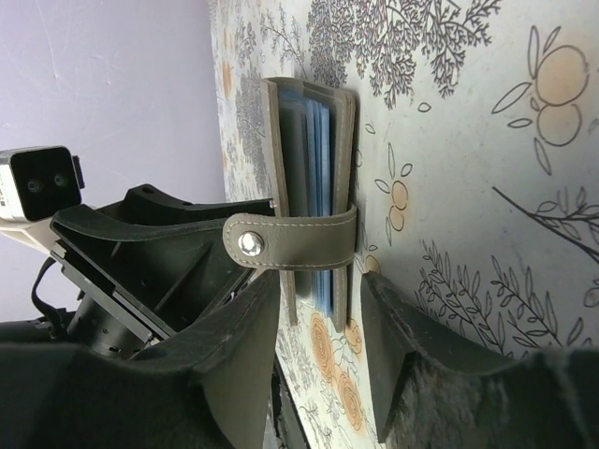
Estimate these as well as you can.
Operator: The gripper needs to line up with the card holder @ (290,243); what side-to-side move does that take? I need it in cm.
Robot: left 1.1
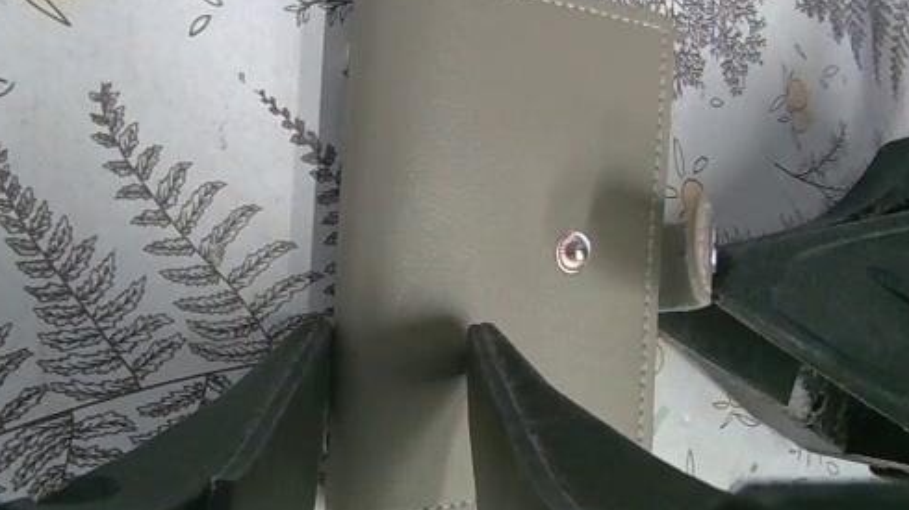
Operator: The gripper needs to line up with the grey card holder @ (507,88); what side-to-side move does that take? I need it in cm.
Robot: right 2.1
